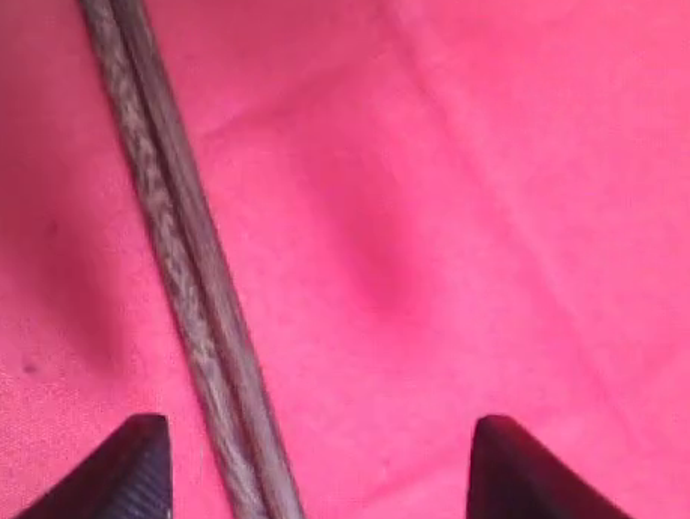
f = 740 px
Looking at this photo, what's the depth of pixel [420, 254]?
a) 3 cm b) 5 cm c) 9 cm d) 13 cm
d
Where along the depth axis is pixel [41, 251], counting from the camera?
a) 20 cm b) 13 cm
b
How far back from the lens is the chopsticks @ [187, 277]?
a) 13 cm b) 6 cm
a
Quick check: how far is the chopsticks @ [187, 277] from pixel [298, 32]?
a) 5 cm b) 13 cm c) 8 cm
a
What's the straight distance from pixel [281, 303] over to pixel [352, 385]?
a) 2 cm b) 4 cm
a
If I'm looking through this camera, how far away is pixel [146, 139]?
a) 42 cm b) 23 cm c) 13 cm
c
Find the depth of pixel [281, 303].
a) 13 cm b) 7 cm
a
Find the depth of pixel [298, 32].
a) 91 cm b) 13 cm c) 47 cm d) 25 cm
b
